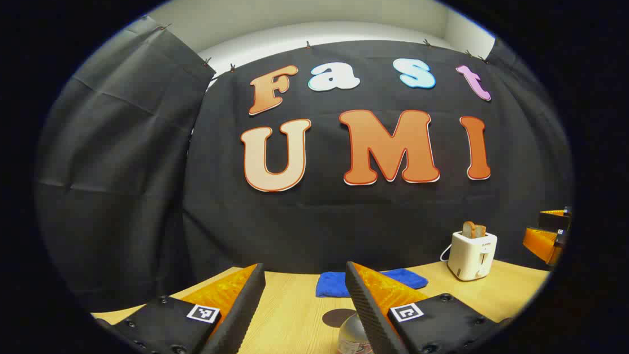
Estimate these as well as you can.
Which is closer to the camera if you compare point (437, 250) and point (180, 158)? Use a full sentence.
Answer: Of point (437, 250) and point (180, 158), nearest the camera position is point (437, 250).
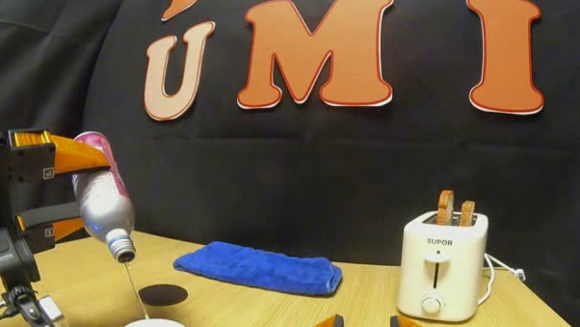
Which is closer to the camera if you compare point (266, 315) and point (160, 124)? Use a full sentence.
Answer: Of point (266, 315) and point (160, 124), nearest the camera position is point (266, 315).
